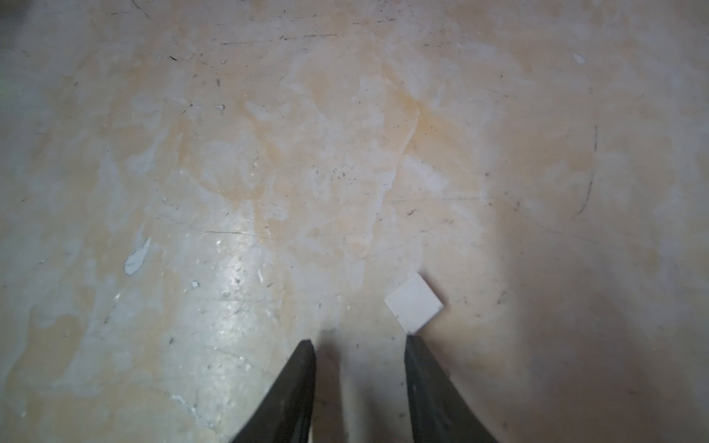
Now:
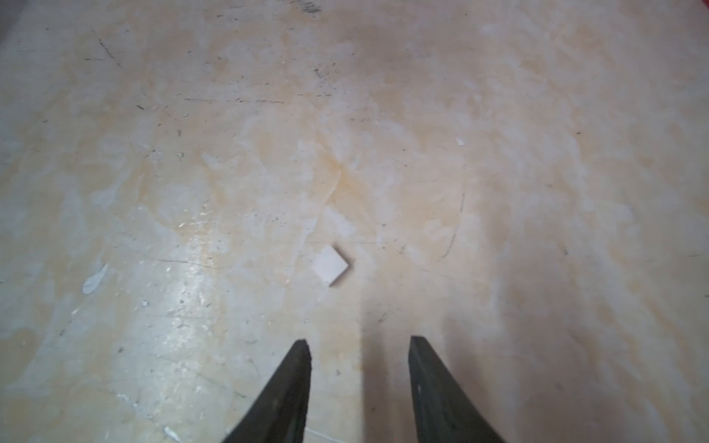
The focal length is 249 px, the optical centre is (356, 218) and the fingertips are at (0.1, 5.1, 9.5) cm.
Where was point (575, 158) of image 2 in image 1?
out of view
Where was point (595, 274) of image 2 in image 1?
out of view
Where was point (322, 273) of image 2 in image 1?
[410, 240]
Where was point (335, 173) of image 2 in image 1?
[412, 113]
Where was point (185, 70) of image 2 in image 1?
[218, 11]
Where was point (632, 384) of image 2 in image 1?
out of view
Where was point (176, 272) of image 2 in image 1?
[228, 245]
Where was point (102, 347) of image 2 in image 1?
[150, 338]
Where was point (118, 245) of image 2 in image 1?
[160, 216]
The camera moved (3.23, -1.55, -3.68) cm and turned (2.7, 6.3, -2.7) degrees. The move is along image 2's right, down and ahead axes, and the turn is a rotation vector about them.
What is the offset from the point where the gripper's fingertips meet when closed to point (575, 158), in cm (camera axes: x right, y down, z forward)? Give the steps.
Same point in image 1: out of view, so can't triangulate
Depth by eye ≈ 19.5 cm
Right of the camera ≈ 17.2 cm
Down from the camera ≈ -4.4 cm
Offset = (right, down, depth) - fingertips = (17.2, -4.4, 19.5) - (0.1, 5.1, 9.5) = (17.1, -9.5, 10.0) cm
Between the fingers? no
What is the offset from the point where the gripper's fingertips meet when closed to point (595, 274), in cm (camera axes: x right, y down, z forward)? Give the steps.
Same point in image 1: out of view, so can't triangulate
Depth by eye ≈ 16.3 cm
Right of the camera ≈ 15.7 cm
Down from the camera ≈ 3.5 cm
Offset = (right, down, depth) - fingertips = (15.7, 3.5, 16.3) - (0.1, 5.1, 9.5) = (15.6, -1.6, 6.8) cm
Between the fingers? no
